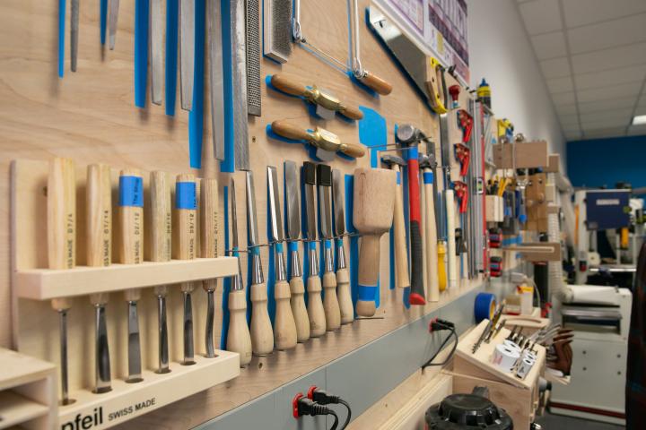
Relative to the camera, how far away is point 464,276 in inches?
76.8

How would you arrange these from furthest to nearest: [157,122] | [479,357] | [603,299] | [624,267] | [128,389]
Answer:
[624,267] → [603,299] → [479,357] → [157,122] → [128,389]

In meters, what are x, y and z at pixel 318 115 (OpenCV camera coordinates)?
(-0.01, -0.22, 0.99)

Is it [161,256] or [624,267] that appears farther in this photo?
[624,267]

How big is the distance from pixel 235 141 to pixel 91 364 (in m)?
0.38

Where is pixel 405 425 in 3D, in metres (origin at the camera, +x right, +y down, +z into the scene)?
(0.23, 0.59, 1.24)

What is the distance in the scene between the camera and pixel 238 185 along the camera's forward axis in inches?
30.8

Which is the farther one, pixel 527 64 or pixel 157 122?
pixel 527 64

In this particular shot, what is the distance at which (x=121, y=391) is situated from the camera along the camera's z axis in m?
0.50

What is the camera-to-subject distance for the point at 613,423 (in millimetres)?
3070

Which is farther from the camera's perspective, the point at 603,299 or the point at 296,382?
the point at 603,299

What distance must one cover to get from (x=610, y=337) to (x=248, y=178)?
333 centimetres

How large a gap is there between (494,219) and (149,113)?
198 centimetres

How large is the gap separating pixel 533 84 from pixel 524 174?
80.6 inches

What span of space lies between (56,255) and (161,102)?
0.28 metres

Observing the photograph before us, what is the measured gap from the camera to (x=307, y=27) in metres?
0.98

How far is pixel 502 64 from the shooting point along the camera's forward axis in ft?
11.0

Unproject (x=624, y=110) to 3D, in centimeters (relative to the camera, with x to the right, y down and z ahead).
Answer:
(480, -167, 707)

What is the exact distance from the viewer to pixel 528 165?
269 centimetres

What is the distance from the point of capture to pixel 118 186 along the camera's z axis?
0.55 meters

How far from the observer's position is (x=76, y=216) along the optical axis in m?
0.53

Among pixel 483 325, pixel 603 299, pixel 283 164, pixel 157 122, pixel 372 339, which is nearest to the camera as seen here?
pixel 157 122

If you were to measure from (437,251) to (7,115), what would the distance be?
4.25 feet
